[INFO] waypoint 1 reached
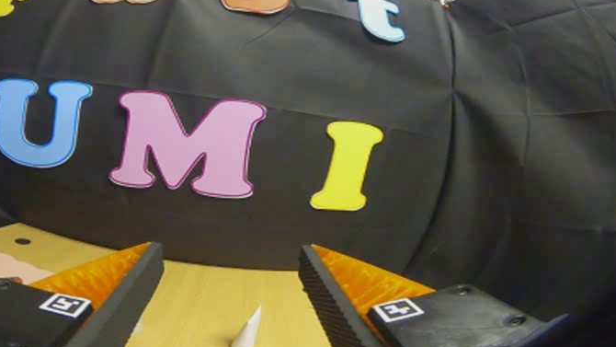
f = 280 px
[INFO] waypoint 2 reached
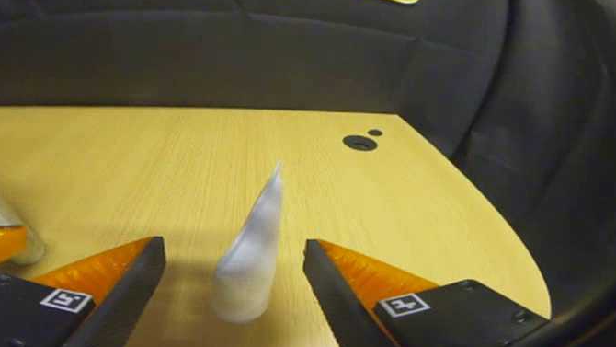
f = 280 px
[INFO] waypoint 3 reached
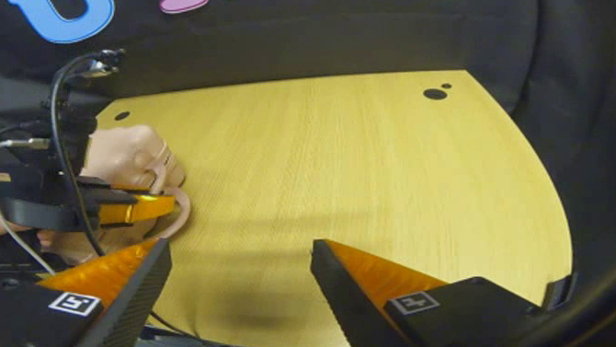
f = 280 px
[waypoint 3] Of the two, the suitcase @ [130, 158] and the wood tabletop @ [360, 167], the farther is the wood tabletop.
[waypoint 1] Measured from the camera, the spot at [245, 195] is 70 cm away.
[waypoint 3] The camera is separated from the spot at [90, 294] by 7 cm.
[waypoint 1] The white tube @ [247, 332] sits 39 cm from the camera.
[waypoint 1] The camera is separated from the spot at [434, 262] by 91 cm.
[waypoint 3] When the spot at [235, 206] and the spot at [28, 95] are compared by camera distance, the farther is the spot at [28, 95].
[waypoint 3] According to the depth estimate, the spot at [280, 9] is 53 cm from the camera.
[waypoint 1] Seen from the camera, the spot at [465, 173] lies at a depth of 88 cm.
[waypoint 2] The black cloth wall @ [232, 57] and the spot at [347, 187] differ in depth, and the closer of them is the spot at [347, 187].
